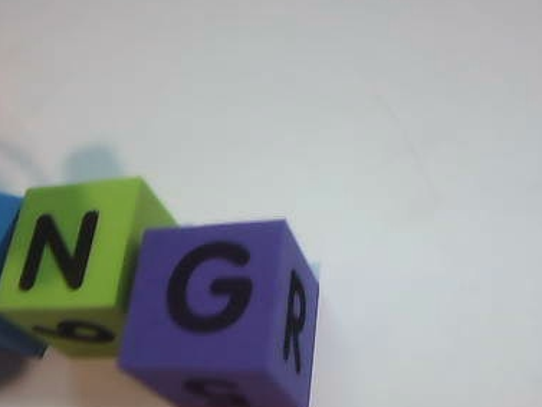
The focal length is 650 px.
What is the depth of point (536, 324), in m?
0.216
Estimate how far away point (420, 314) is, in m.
0.231
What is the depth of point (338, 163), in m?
0.270
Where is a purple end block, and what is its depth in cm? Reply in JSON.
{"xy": [219, 334], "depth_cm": 19.6}
